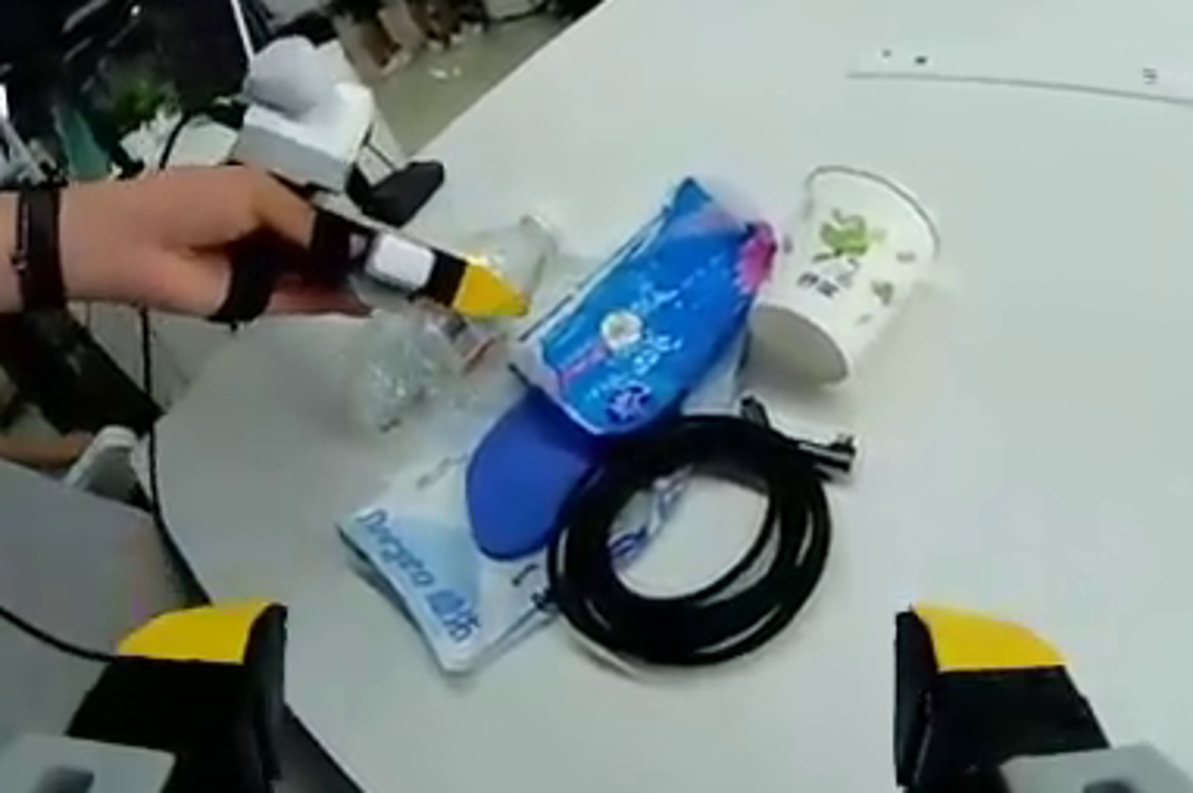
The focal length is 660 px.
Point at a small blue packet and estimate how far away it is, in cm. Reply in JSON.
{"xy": [657, 313], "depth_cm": 32.0}
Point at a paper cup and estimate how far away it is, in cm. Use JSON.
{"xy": [860, 248], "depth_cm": 26.2}
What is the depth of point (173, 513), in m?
0.416
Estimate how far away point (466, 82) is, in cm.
328.3
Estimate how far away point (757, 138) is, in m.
0.463
